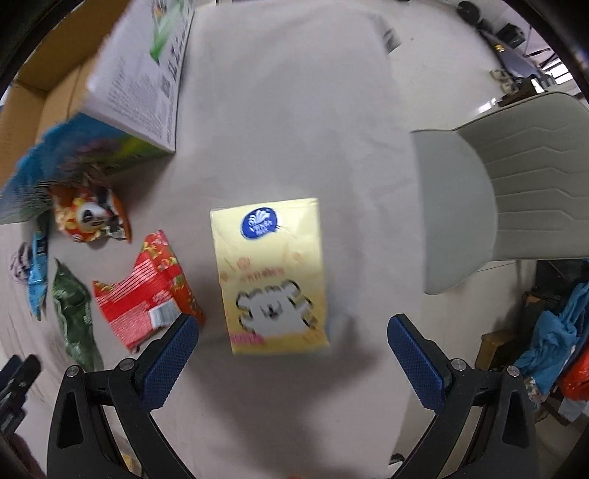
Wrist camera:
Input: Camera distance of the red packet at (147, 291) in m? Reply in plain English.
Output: The red packet at (147, 291) is at a depth of 0.131 meters.
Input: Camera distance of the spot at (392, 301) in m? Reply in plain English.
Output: The spot at (392, 301) is at a depth of 0.151 meters.
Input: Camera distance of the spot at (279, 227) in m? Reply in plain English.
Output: The spot at (279, 227) is at a depth of 0.141 meters.
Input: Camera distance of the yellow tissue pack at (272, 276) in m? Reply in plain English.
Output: The yellow tissue pack at (272, 276) is at a depth of 0.144 meters.
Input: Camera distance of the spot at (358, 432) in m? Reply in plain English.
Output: The spot at (358, 432) is at a depth of 0.164 meters.
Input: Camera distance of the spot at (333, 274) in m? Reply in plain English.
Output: The spot at (333, 274) is at a depth of 0.150 meters.
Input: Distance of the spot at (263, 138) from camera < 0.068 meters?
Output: no
